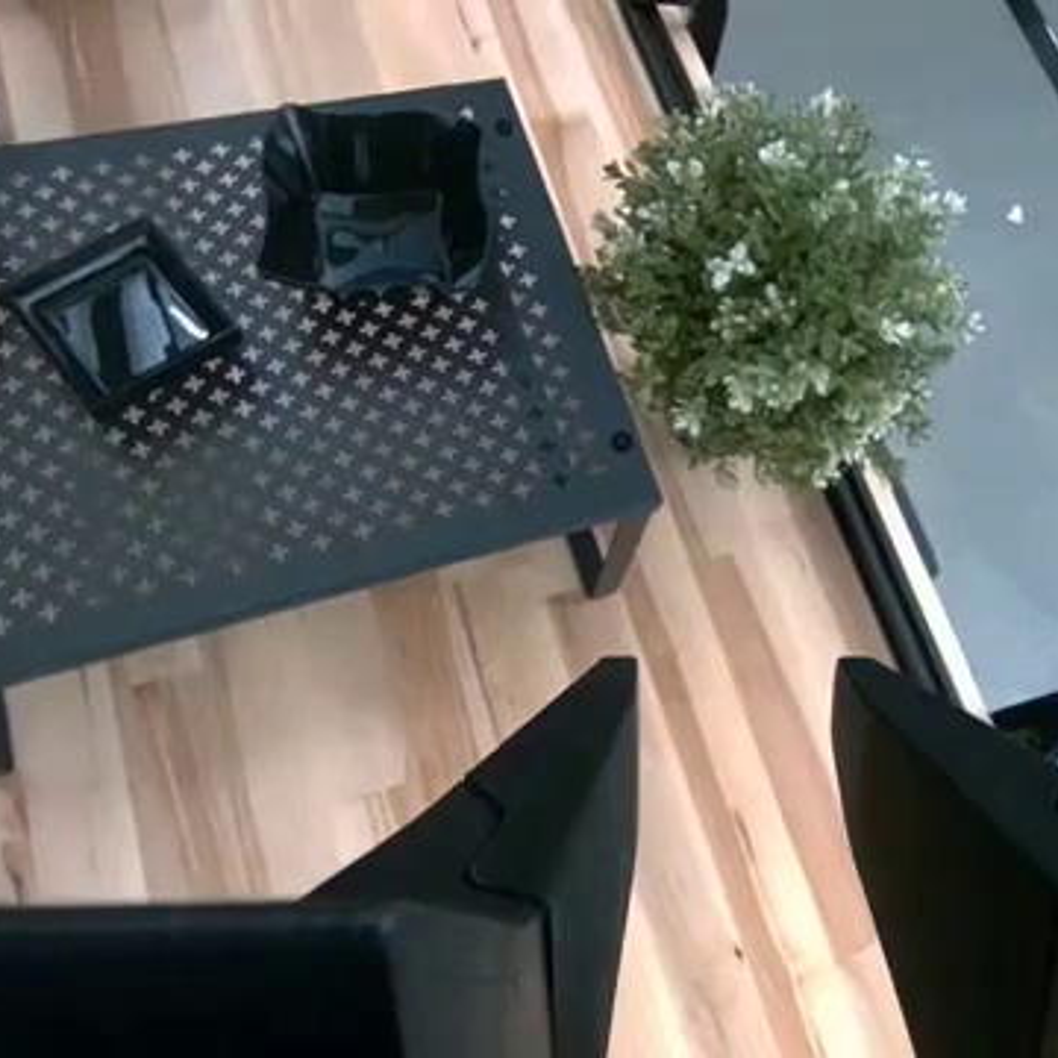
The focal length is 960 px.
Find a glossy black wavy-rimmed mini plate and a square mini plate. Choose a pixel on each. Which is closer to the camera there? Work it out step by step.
Glossy black wavy-rimmed mini plate: at (377, 224), depth ≈ 41.3 cm
Square mini plate: at (121, 312), depth ≈ 36.8 cm
Comparison: 36.8 < 41.3
Closer: square mini plate
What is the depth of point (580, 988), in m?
0.07
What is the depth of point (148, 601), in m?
0.35
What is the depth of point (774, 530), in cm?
57.2
